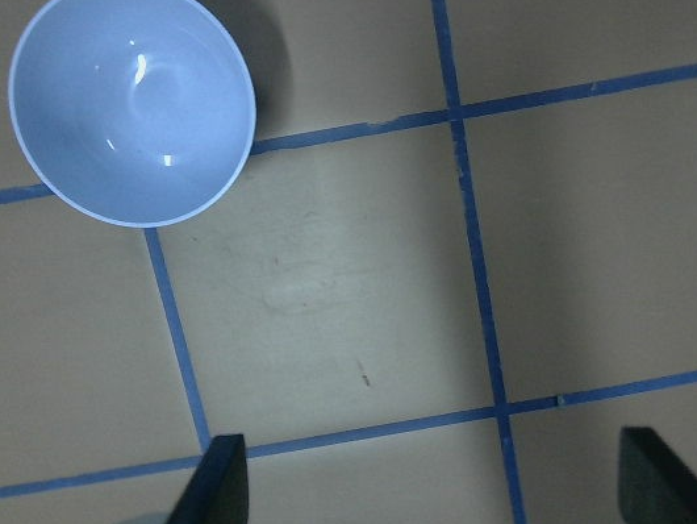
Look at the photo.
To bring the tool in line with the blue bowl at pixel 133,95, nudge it left.
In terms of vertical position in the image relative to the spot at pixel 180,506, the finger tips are further up.
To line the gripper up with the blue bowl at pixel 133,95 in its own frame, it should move 187mm to the left and 118mm up.
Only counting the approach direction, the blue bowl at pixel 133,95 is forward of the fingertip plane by 277mm.
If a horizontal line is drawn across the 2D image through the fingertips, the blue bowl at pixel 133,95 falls above it.
